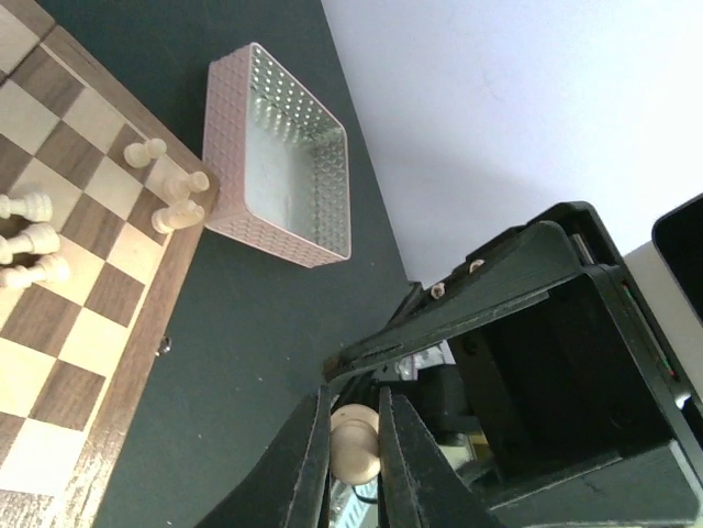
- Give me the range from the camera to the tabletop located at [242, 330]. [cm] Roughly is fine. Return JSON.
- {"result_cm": 38}
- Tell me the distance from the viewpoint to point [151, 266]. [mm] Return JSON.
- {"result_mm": 285}
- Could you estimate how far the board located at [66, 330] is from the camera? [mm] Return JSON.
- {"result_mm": 232}
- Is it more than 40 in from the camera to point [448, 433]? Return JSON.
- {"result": false}
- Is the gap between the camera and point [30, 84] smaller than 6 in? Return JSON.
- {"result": false}
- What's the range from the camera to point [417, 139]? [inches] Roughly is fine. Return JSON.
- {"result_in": 28}
